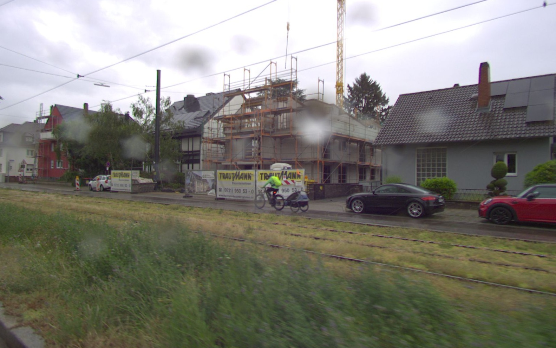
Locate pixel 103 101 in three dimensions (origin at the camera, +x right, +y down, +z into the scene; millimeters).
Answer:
(-19196, -7697, 37228)

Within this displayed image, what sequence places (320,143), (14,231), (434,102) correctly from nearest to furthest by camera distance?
1. (14,231)
2. (434,102)
3. (320,143)

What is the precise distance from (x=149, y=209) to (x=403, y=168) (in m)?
16.6

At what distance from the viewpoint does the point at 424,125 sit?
2387 cm

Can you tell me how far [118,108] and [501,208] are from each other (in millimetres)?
38382

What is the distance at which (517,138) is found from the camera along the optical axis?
790 inches

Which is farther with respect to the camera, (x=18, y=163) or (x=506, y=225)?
(x=18, y=163)

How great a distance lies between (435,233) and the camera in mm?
9324

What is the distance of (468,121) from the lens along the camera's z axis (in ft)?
72.8

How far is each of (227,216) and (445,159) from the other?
51.9ft

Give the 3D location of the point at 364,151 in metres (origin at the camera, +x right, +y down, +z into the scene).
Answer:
(9.11, -2.32, 37.87)

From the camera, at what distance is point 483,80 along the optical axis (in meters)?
22.7

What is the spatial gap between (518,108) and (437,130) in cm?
435

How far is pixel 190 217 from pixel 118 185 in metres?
21.1

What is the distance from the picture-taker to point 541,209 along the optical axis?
39.1ft

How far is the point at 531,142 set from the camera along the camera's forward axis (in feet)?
64.6

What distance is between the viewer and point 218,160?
104 feet

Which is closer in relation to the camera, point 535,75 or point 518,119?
point 518,119

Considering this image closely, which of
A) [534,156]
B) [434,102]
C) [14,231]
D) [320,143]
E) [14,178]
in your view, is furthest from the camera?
[14,178]

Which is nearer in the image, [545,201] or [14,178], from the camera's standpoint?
[545,201]

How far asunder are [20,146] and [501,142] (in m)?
73.8

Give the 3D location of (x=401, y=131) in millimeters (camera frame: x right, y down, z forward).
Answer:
(8338, -2798, 24305)

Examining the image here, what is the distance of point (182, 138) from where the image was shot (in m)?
38.6
